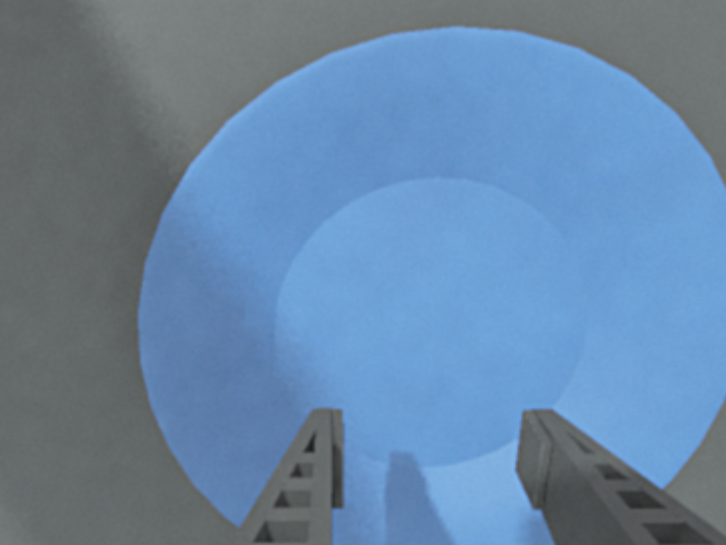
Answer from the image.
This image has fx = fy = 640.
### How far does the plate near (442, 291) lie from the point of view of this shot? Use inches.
7.6 in

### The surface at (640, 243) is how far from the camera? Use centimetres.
18.4 cm

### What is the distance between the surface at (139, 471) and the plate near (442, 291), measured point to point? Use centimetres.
12.0 cm

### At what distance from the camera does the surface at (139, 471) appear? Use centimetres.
21.2 cm

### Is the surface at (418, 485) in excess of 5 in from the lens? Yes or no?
Yes

